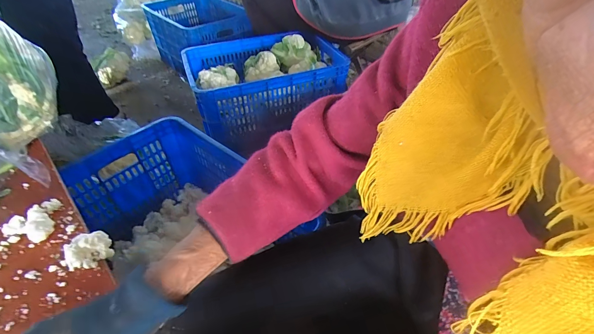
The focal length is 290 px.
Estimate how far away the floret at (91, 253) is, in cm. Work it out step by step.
Edges: (63, 250), (114, 251)
Actual span ≈ 6.4 cm
Apparent span = √((114 − 63)² + (251 − 250)²) = 51 px
Depth = focal length × actual span ÷ apparent span = 290 × 6.4 ÷ 51 = 36.4 cm
